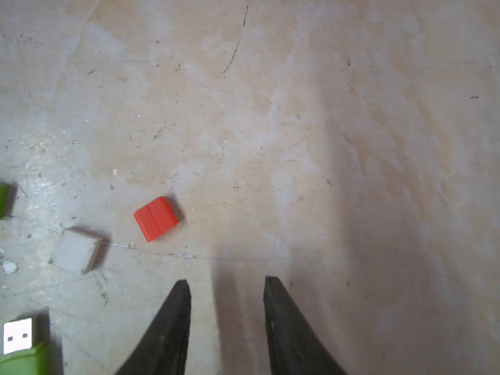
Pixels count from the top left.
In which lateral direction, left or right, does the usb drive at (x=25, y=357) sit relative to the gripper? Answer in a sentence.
The usb drive at (x=25, y=357) is positioned to the gripper's left.
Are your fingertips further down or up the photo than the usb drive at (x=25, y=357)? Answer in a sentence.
In the photo, the fingertips appear further up.
